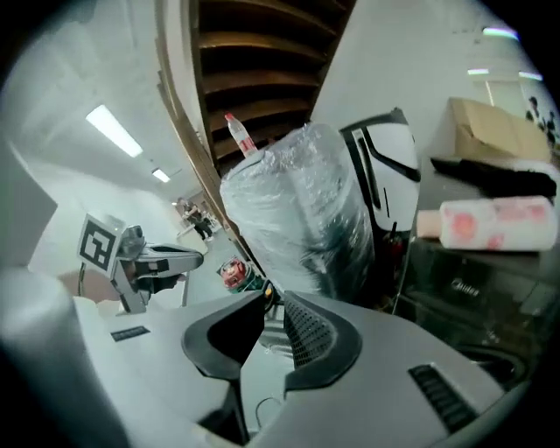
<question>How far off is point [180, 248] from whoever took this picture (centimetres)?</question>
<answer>21.1</answer>
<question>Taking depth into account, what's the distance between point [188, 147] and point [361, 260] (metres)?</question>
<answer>1.448</answer>
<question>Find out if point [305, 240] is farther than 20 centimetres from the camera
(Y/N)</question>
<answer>Y</answer>
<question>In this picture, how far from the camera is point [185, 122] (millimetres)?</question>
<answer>806</answer>
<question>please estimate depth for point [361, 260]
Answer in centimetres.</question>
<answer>58.4</answer>
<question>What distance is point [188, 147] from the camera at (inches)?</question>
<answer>34.3</answer>
